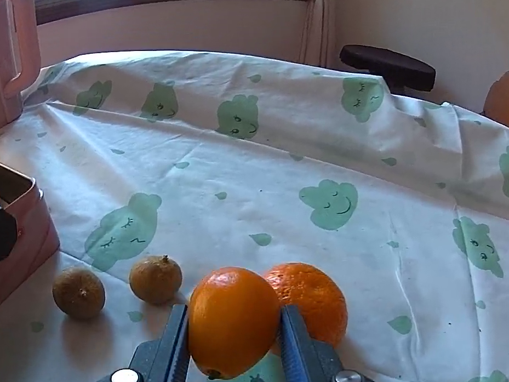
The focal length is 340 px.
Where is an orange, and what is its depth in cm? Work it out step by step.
Pixel: (233, 305)
Edge pixels: (232, 378), (235, 267)
Span in pixels = √((235 − 232)² + (378 − 267)²) = 111 px
Actual span ≈ 3.8 cm
Depth = focal length × actual span ÷ span in pixels = 340 × 3.8 ÷ 111 = 11.6 cm
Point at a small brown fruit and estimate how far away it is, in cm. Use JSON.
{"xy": [78, 290], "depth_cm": 15.0}
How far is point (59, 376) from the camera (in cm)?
13.3
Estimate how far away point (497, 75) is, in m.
1.477
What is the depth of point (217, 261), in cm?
19.4
